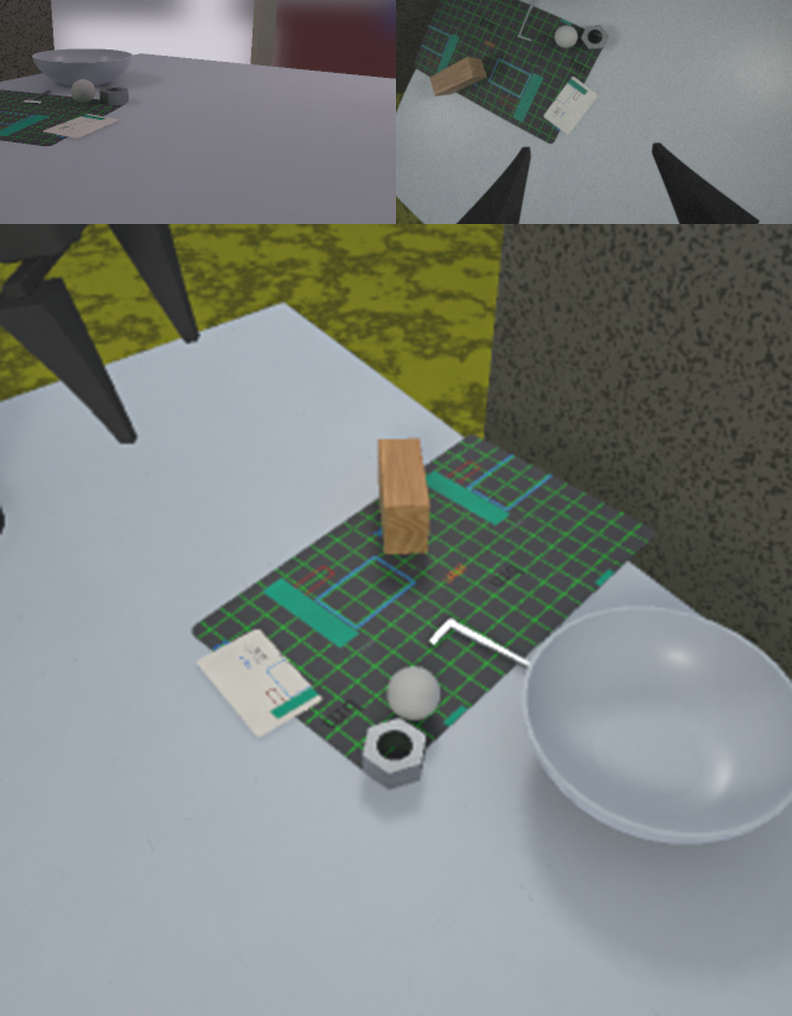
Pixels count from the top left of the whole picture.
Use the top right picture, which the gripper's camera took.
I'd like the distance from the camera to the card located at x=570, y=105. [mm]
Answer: 409
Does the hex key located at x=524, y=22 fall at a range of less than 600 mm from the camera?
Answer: Yes
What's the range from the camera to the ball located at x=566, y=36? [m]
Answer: 0.362
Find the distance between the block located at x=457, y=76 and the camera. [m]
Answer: 0.354
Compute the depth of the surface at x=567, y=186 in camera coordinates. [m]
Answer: 0.428
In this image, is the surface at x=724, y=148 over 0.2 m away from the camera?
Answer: Yes
